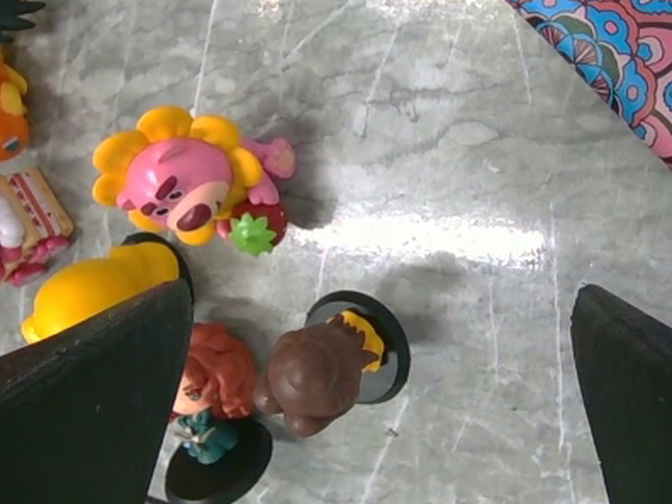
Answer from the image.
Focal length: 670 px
Depth of the surface at column 240, row 201 from the viewer? Report lengths in m.
Answer:
0.244
Between the surface at column 84, row 370 and the surface at column 292, row 416, what's the distance? Report lengths in m.
Answer:
0.119
Looking at this photo, what's the depth of the surface at column 302, row 80? Report lengths in m.
Answer:
0.246
